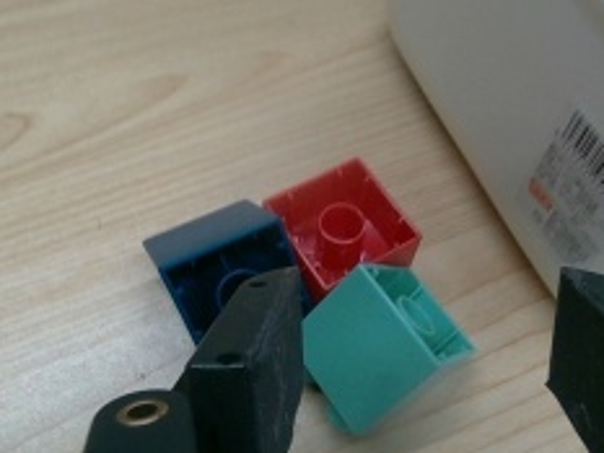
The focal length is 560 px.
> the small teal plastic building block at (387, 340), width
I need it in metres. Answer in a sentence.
The width of the small teal plastic building block at (387, 340) is 0.038 metres.
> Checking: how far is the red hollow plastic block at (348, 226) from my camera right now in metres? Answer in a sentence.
From the viewpoint of this photo, the red hollow plastic block at (348, 226) is 0.158 metres away.
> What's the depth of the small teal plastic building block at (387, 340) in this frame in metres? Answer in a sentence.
The depth at the small teal plastic building block at (387, 340) is 0.131 metres.
